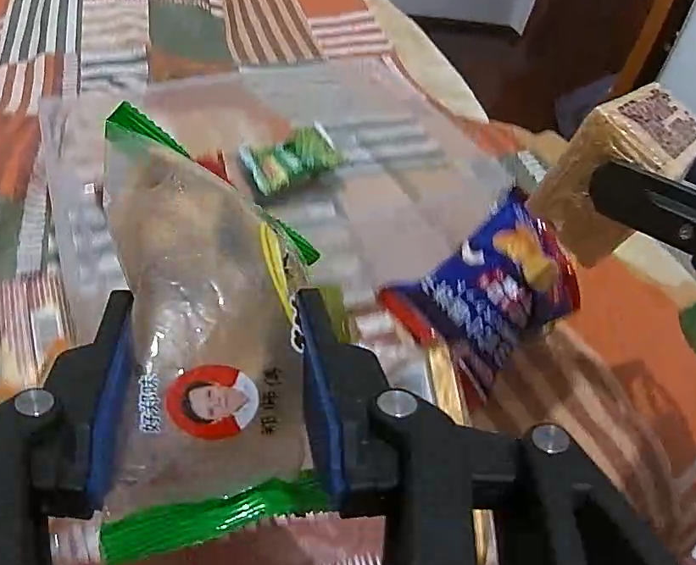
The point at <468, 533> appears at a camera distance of 6.5cm.
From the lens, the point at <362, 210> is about 36.7cm away.
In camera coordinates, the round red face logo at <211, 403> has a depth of 10.6cm.
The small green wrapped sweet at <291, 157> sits 35.3cm from the camera.
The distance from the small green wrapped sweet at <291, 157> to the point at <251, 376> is 26.5cm.
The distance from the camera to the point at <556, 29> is 205.0cm.
